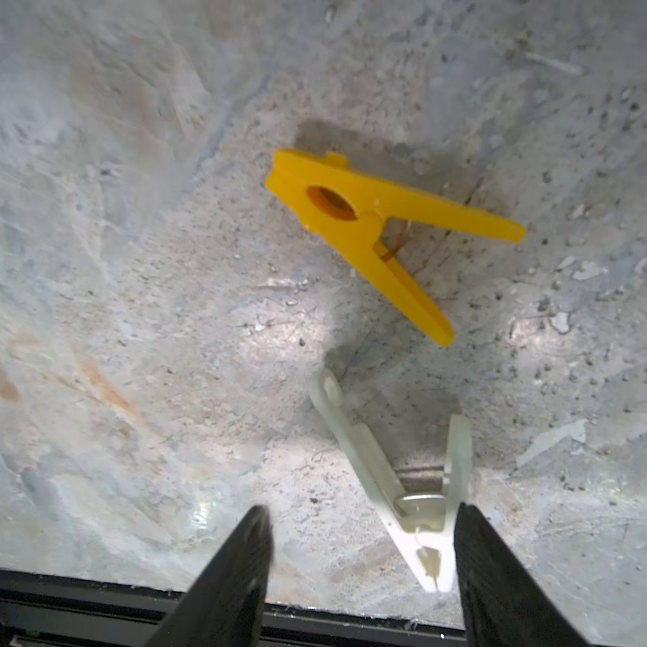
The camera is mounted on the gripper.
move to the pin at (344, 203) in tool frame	left: 0.3 cm, up: 7.3 cm, forward: 2.1 cm
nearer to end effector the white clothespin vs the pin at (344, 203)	white clothespin
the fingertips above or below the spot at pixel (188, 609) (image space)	above
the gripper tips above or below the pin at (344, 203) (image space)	below
